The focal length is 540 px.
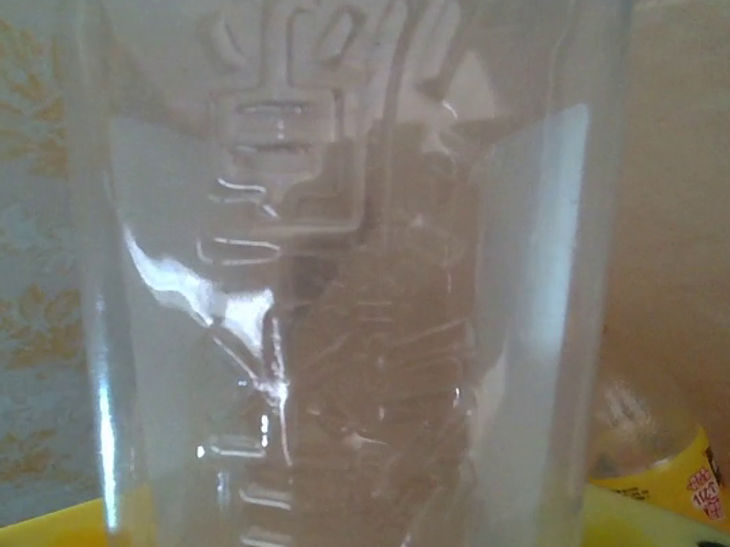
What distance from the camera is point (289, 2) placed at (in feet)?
0.353

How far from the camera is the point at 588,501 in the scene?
0.073 metres

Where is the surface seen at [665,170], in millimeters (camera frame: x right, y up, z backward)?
(106, 36, -194)

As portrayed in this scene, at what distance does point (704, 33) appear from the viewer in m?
0.156

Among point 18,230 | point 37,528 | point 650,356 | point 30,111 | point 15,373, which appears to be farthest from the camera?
point 650,356

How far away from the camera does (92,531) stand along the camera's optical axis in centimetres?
6.9

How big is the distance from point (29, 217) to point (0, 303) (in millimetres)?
39

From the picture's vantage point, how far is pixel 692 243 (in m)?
0.216

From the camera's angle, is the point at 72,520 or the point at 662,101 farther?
the point at 662,101

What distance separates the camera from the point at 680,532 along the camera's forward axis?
64 mm

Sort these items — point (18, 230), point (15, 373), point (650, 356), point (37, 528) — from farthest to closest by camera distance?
point (650, 356), point (15, 373), point (18, 230), point (37, 528)

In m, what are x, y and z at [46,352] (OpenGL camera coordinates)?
(-0.124, -0.031, -0.200)

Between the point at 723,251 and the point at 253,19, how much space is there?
0.198 meters

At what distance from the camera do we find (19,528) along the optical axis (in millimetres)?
66

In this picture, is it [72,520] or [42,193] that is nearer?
[72,520]

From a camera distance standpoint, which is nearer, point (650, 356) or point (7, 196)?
point (7, 196)

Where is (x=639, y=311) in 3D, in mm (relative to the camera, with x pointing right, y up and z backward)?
(133, -19, -266)

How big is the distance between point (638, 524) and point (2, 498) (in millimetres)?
303

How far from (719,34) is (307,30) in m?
0.120

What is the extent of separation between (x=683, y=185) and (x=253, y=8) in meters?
0.163

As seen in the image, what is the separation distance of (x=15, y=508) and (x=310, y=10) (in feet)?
0.975

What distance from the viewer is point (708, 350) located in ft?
0.889

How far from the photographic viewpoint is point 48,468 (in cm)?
25.7
